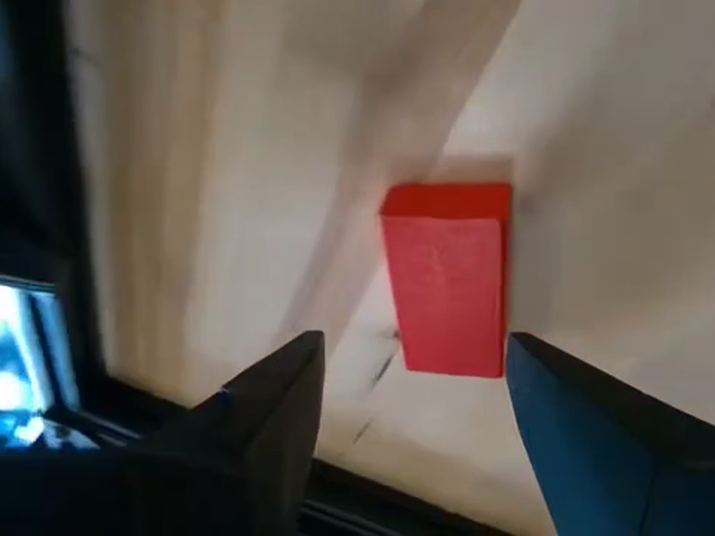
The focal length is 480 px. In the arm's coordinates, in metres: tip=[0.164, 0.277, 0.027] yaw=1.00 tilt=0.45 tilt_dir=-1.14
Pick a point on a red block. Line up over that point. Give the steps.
Red block: pixel (450, 279)
Going straight down, the gripper lands at: (441, 288)
Error right in the picture: about 0.001 m
Error up in the picture: about 0.003 m
Picture right, in the arm's axes = (cos(yaw), sin(yaw)) = (cos(1.00), sin(1.00)) = (0.540, 0.841)
Picture up, in the arm's axes = (-sin(yaw), cos(yaw)) = (-0.841, 0.540)
Move = error right * picture right + error up * picture up = 0.001 * (0.540, 0.841) + 0.003 * (-0.841, 0.540) = (-0.002, 0.002) m
New position = tip + move = (0.164, 0.277) + (-0.002, 0.002) = (0.162, 0.279) m
Length of the move = sqrt((-0.002)^2 + 0.002^2) = 0.003 m
Lined up to begin with (within 0.02 m)? 0.003 < 0.02, so yes
